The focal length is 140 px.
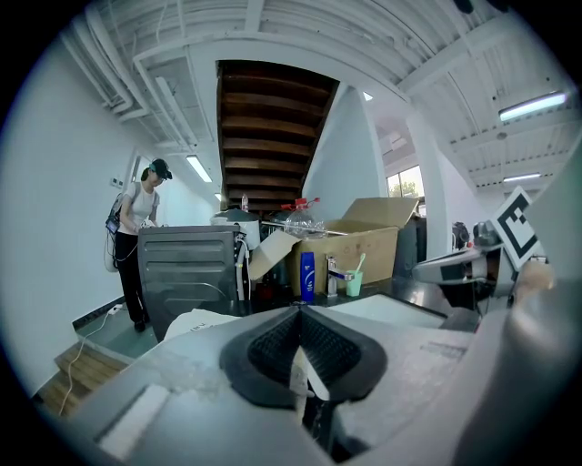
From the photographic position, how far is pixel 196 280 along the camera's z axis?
52.3 cm

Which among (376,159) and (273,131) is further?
(273,131)

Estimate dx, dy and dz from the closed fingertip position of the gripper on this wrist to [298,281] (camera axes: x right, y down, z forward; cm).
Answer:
(0.9, 15.6, 49.2)

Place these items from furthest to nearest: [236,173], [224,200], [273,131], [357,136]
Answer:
[224,200]
[236,173]
[273,131]
[357,136]

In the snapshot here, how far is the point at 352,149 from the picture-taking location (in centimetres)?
115.0

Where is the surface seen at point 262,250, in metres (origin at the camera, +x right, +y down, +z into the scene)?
(-0.174, 0.082, 0.717)

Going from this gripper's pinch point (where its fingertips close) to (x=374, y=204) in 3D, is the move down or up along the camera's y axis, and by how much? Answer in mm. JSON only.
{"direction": "up", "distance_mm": 283}

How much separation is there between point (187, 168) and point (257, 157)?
7.250ft

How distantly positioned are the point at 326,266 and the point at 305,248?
11.2 cm

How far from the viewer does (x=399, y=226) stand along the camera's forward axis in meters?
0.64

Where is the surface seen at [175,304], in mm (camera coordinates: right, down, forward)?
(-560, 325, 485)

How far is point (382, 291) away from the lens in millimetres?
516

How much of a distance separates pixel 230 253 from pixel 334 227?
0.75 meters

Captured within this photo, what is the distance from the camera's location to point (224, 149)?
145.4 centimetres

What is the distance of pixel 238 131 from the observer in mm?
1350

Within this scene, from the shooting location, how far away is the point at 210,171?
2.95m

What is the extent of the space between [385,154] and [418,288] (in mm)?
4812

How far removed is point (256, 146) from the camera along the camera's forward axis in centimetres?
151.8

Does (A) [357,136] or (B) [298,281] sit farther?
(A) [357,136]

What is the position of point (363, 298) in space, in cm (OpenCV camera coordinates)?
(26.9, 25.1, 48.1)

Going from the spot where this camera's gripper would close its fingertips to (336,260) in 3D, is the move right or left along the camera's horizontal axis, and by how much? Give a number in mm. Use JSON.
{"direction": "right", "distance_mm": 164}

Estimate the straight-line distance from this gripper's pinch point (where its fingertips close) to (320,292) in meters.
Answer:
0.48

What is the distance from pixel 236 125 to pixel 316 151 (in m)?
1.14

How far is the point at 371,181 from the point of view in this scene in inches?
38.89

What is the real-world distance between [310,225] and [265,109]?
4.965ft

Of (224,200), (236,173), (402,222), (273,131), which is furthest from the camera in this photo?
(224,200)

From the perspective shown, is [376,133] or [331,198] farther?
[331,198]
